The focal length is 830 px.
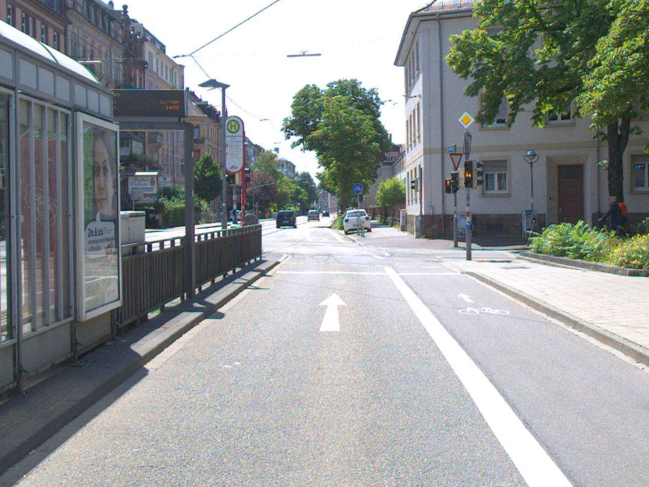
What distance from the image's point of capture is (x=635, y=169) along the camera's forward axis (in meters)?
39.2

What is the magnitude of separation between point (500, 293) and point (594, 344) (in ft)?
20.1

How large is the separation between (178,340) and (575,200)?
3092 centimetres

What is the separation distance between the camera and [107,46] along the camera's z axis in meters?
78.8

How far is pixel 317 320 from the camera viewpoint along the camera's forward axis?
11.7 metres

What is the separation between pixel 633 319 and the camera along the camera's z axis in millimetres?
10784

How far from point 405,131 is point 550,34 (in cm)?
1896

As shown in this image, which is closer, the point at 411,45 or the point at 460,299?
the point at 460,299

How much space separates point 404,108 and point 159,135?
3903cm

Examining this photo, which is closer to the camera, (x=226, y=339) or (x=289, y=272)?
(x=226, y=339)

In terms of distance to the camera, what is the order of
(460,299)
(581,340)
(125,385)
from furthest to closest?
(460,299), (581,340), (125,385)

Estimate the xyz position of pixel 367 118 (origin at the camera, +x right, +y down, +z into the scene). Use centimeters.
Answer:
(367, -1013, 6966)

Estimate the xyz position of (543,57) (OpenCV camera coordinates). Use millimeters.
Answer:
(9177, -7434, 33997)

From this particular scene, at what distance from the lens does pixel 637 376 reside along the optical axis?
7723mm

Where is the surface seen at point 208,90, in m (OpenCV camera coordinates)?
(-2.53, -3.17, 18.13)

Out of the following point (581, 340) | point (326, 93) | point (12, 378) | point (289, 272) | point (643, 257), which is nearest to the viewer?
point (12, 378)

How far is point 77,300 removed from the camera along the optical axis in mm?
7750

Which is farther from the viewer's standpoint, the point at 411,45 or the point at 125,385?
the point at 411,45

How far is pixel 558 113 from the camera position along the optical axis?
3700cm

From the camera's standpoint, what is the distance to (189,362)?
849cm

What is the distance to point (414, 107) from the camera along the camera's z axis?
43554 millimetres

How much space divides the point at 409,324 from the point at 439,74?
29.6 meters

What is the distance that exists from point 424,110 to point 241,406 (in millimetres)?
34080
